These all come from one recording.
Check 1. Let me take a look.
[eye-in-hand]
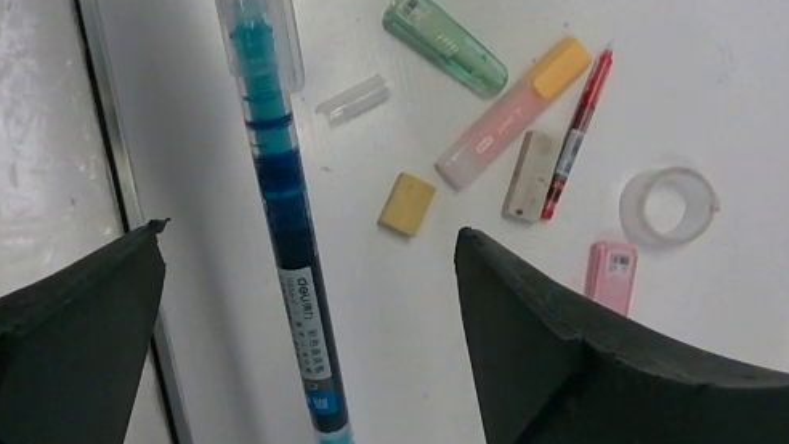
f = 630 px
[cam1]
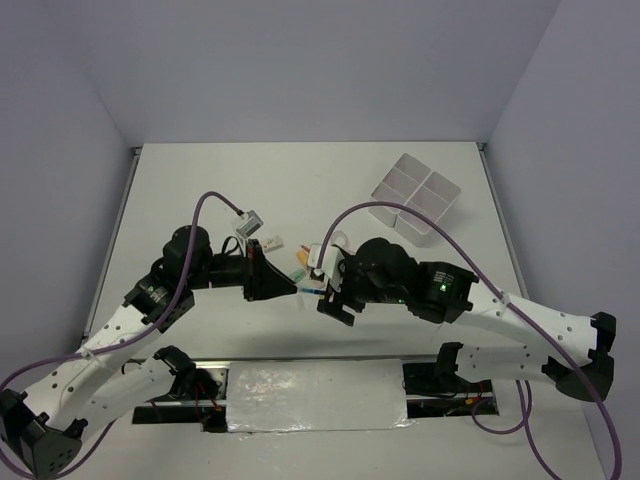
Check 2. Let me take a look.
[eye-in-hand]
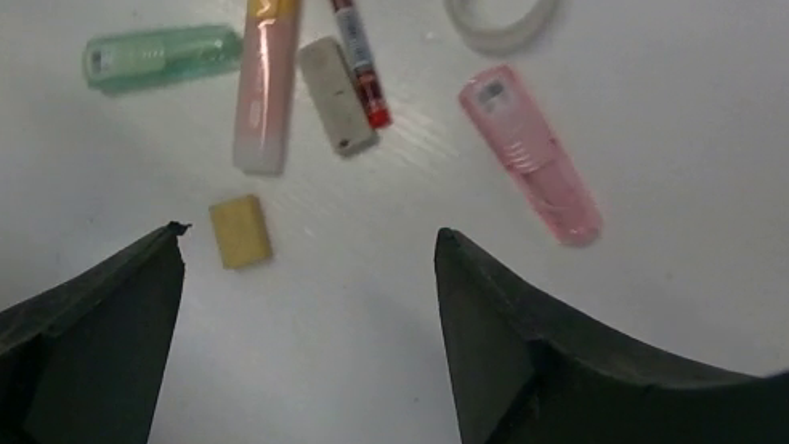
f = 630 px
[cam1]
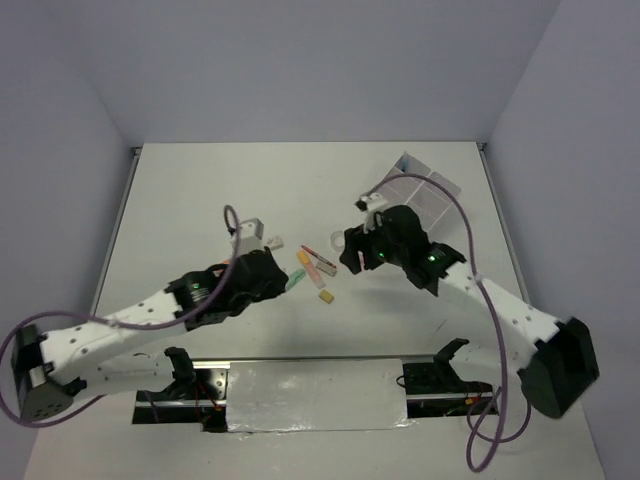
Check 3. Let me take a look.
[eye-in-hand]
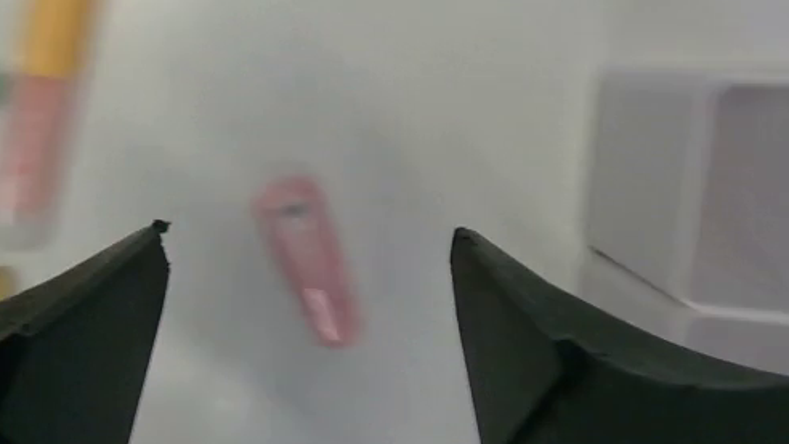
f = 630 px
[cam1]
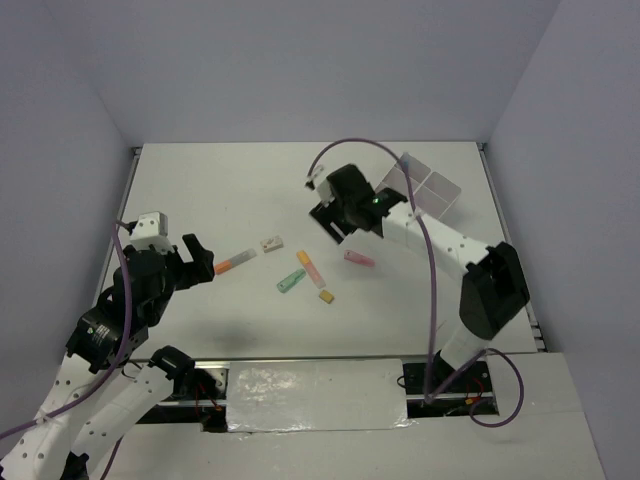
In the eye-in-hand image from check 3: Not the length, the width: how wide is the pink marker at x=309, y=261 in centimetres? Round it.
~3cm
